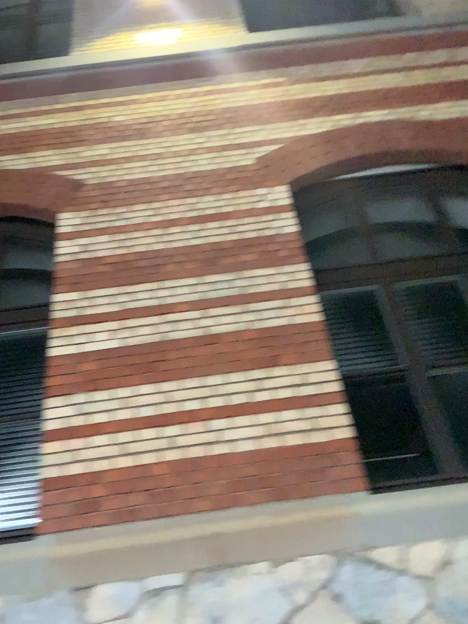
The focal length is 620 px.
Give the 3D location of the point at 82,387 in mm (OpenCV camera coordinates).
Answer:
(-872, 436, 3568)

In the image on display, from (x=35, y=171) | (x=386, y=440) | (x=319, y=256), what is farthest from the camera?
(x=35, y=171)

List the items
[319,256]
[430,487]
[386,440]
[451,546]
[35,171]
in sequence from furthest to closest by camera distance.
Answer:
[35,171] → [319,256] → [386,440] → [430,487] → [451,546]

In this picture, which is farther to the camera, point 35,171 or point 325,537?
point 35,171

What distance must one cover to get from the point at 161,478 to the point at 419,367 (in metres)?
1.76

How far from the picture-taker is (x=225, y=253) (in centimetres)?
420

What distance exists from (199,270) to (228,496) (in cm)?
156

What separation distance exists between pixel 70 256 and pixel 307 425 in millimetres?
1996

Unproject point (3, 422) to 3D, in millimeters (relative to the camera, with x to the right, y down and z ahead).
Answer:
(-1386, 666, 3718)

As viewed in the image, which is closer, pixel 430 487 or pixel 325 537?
pixel 325 537

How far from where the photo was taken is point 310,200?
4773mm

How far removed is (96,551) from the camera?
2889 millimetres

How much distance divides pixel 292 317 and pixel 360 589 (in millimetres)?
1627

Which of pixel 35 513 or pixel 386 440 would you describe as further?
pixel 386 440

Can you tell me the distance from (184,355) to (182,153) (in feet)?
6.33

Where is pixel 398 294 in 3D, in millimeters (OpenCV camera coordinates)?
(1136, -123, 4319)

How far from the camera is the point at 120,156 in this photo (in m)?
4.89

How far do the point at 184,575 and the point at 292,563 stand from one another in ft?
1.61

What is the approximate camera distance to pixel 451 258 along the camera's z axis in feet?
14.6

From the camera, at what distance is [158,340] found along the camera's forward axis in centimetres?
376

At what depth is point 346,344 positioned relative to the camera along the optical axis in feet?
13.4

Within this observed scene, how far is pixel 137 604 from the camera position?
2.73 metres

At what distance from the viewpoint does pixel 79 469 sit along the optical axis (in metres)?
3.26
